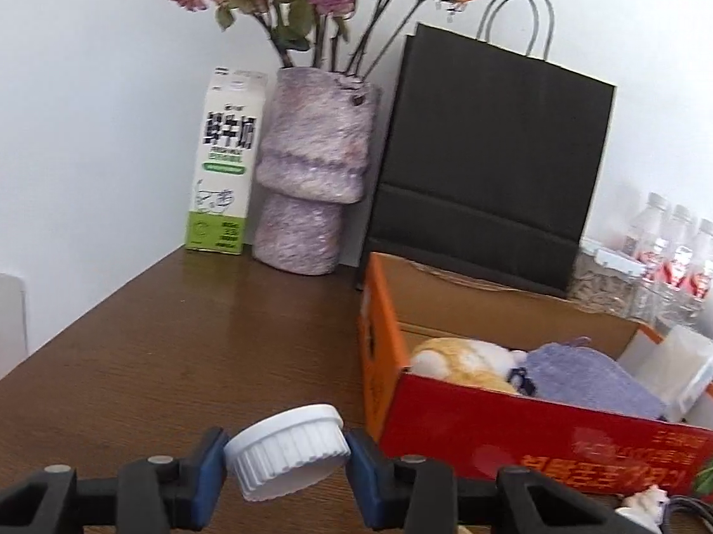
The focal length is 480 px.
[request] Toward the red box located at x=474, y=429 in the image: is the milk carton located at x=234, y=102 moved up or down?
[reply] down
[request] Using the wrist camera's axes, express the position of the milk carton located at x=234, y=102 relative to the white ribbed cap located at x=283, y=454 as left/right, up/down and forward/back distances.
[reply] 2 in to the left, 12 in up, 15 in forward
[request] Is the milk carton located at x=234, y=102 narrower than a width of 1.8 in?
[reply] no
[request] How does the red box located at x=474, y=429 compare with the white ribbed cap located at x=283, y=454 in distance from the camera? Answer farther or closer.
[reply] farther
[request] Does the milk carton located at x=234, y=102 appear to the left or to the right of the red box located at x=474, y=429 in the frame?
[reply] left
